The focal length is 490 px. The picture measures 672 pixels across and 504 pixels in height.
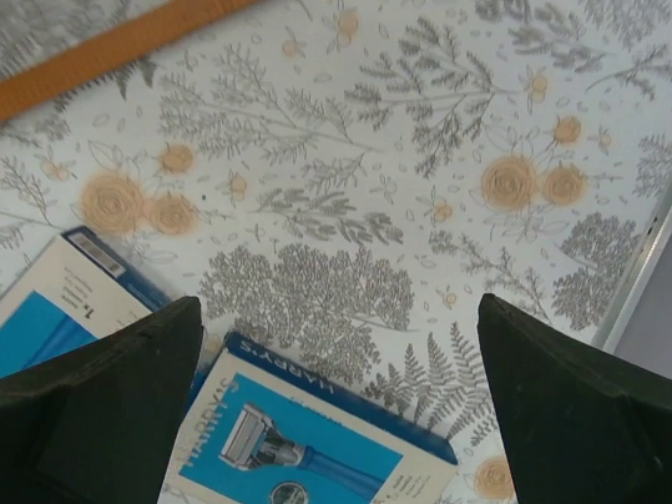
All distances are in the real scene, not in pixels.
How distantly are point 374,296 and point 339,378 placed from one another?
69mm

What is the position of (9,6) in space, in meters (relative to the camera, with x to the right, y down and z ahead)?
(-0.209, -0.157, 0.312)

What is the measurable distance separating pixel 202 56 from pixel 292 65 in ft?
0.195

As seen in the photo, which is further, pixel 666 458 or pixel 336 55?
pixel 336 55

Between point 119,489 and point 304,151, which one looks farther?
point 304,151

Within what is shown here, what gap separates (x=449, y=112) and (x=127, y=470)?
0.300m

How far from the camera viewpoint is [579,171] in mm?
347

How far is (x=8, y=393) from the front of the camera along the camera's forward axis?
0.076 m

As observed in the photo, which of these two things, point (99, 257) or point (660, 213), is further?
point (660, 213)

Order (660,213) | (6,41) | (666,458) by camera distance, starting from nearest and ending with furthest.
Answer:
(666,458) → (6,41) → (660,213)

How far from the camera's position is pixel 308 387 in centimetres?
34.0

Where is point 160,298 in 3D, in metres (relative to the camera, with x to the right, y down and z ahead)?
(-0.121, 0.032, 0.340)

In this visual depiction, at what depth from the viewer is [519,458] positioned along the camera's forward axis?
0.375 ft

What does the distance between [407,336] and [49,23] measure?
12.73 inches

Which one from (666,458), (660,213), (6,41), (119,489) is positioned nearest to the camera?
(666,458)

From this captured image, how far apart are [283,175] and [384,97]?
87mm

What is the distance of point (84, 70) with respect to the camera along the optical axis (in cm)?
31.2

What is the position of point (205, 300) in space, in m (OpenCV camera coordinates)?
(-0.095, 0.035, 0.356)

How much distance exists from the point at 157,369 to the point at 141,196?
253mm

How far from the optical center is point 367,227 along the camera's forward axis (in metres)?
0.350

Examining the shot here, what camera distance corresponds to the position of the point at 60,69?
1.019 feet

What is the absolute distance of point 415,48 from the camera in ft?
1.071

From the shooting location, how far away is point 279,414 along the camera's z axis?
338mm
